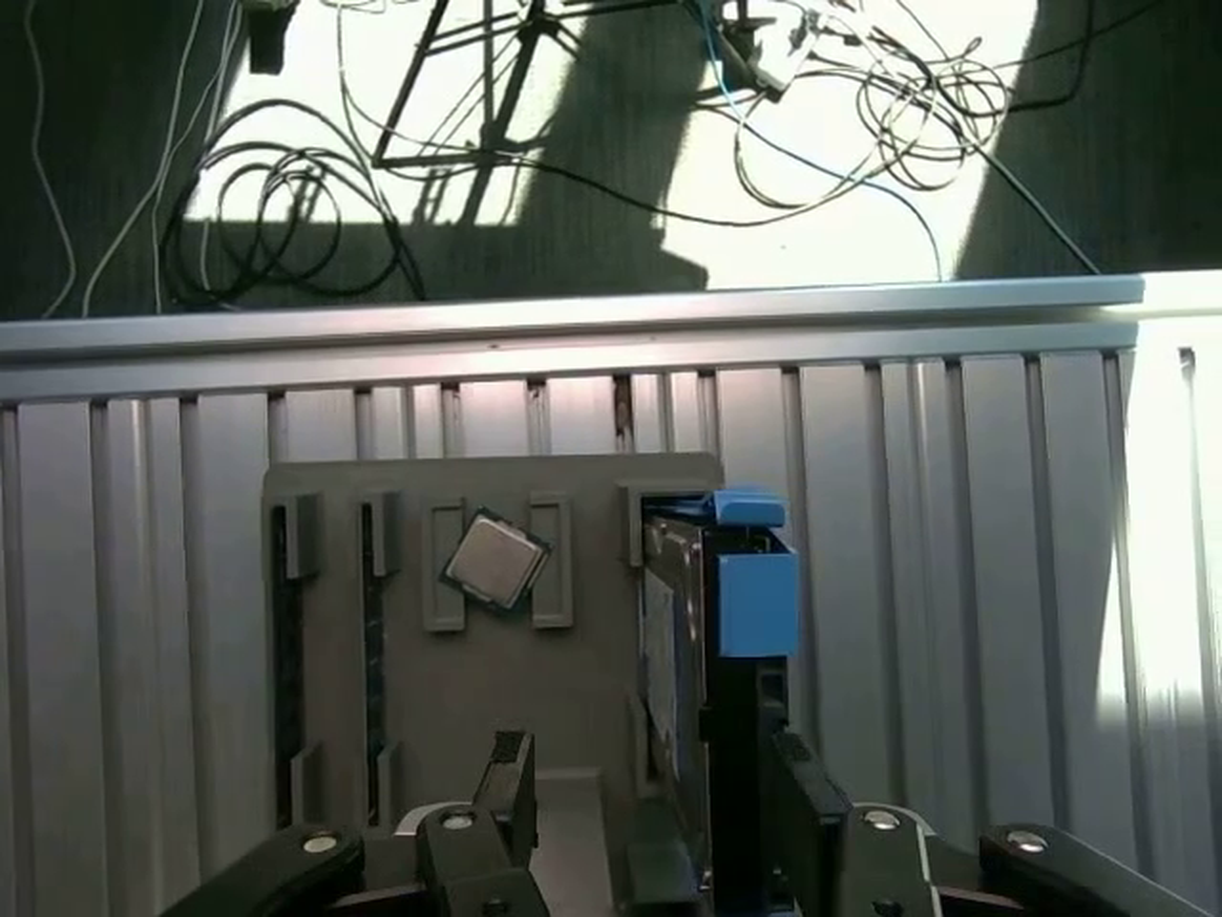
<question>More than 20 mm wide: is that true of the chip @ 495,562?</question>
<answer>Yes</answer>
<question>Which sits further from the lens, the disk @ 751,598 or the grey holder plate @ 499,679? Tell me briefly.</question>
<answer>The grey holder plate, I'd say.</answer>
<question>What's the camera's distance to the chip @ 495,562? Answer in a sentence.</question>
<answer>The chip @ 495,562 sits about 328 mm away.</answer>
